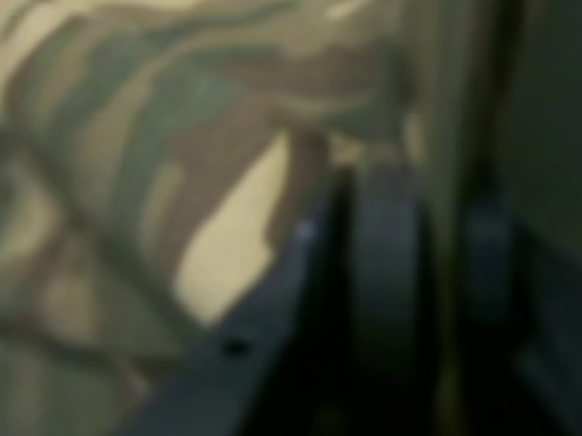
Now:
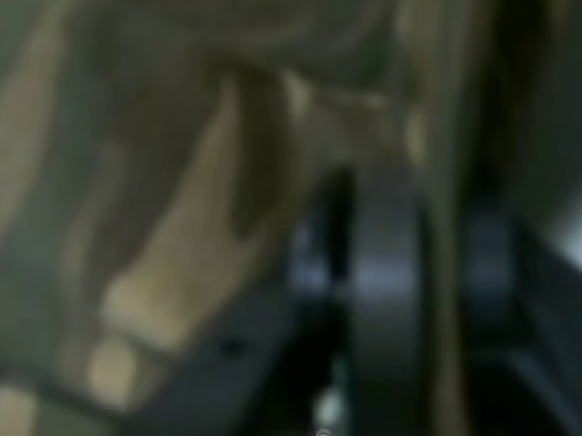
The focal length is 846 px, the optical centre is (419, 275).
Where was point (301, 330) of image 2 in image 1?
on the gripper
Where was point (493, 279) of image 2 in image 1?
on the gripper
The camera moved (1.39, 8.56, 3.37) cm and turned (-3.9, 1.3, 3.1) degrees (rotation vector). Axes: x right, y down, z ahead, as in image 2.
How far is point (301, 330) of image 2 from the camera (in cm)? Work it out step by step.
Match in image 1: it moves with the camera, so can't triangulate
Estimated depth ≈ 8.8 cm
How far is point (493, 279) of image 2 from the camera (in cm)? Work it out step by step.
Match in image 1: it moves with the camera, so can't triangulate
Estimated depth ≈ 9.2 cm
